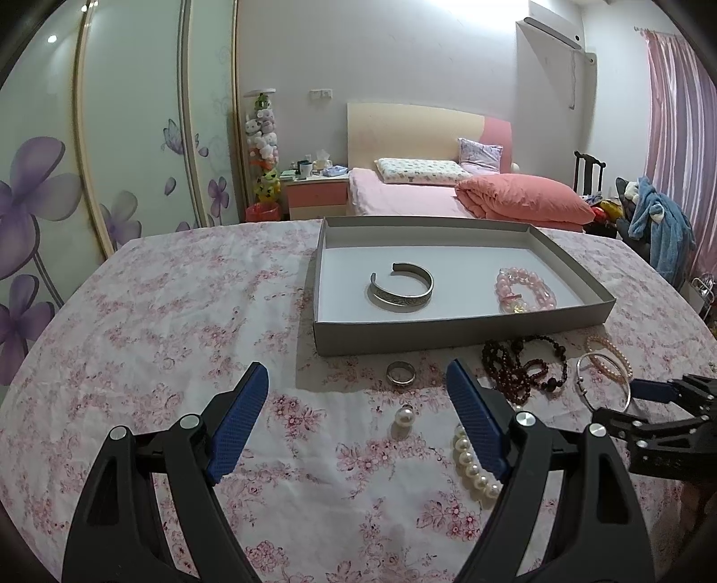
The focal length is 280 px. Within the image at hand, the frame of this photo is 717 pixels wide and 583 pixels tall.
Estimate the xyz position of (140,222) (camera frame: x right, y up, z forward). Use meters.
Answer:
(-0.872, 0.278, 0.834)

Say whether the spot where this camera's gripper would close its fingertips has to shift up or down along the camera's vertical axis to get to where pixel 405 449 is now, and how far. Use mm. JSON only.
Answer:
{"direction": "down", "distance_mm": 60}

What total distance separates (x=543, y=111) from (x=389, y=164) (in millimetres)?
1783

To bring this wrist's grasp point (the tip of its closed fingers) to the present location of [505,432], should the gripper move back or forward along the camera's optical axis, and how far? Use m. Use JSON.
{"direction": "back", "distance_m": 0.065}

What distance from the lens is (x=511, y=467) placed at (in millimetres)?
54

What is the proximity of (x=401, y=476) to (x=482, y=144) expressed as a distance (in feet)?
7.954

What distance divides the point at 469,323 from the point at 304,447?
14.3 centimetres

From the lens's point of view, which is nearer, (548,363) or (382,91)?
(548,363)

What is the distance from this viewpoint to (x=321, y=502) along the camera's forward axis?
11.7cm

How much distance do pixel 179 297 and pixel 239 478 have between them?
217 mm

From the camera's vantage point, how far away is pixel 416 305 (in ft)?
0.831

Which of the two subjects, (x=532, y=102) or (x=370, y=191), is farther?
(x=532, y=102)

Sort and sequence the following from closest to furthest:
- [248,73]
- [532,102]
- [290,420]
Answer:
1. [290,420]
2. [248,73]
3. [532,102]

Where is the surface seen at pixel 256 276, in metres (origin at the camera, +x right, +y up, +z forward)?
(-0.113, 0.017, 0.296)

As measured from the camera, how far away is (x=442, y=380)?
188mm

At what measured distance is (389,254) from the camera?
33.4cm

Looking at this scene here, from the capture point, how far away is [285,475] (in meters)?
0.129

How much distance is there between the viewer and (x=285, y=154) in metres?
1.954

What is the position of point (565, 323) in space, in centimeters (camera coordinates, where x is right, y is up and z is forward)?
(20.0, -3.1, 21.0)

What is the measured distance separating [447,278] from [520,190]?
114.6 centimetres

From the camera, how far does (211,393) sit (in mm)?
170

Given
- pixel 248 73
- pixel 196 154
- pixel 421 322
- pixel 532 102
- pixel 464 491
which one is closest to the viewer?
pixel 464 491

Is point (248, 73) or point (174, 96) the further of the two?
point (248, 73)

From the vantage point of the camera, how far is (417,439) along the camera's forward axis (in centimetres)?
15.0

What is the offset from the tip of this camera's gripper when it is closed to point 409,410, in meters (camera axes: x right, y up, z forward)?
(0.032, -0.038, 0.027)

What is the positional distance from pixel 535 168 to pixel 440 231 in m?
2.651

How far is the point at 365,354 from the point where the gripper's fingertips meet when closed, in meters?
0.077
